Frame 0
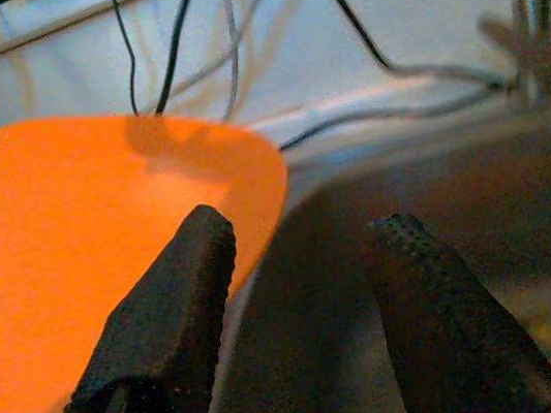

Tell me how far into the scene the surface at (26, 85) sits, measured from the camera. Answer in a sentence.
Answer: It's about 19.1 inches away.
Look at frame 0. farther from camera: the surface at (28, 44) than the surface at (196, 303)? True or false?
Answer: True
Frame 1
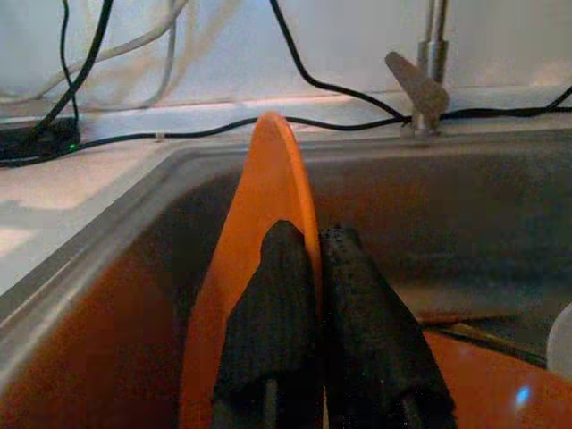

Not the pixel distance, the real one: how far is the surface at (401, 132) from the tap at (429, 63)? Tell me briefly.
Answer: roughly 2.9 inches
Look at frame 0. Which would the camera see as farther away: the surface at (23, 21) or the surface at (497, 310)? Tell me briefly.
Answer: The surface at (23, 21), I'd say.
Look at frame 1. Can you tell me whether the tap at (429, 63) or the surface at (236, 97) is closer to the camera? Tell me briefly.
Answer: Looks like the tap at (429, 63).
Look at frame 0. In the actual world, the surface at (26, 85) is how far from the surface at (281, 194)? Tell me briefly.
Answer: roughly 17.0 inches
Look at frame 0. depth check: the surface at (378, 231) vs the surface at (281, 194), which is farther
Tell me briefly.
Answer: Farther: the surface at (281, 194)
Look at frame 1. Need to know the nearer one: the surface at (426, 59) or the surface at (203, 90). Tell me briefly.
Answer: The surface at (426, 59).
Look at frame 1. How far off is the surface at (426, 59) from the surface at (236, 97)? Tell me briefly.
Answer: About 8.3 inches.
